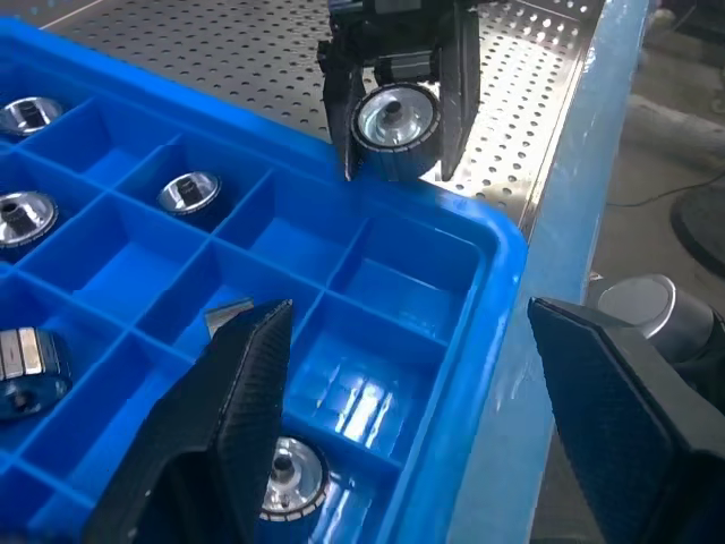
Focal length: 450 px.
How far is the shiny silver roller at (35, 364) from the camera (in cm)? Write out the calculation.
Physical size ≈ 3.3 cm
Endpoints: (35, 329), (35, 413)
Size in the image = 413 - 329 = 84 px
Depth = focal length * physical size / size in the image = 450 * 3.3 / 84 = 17.7 cm
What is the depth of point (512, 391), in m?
0.208
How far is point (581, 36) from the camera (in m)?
0.454
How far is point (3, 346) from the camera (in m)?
0.164
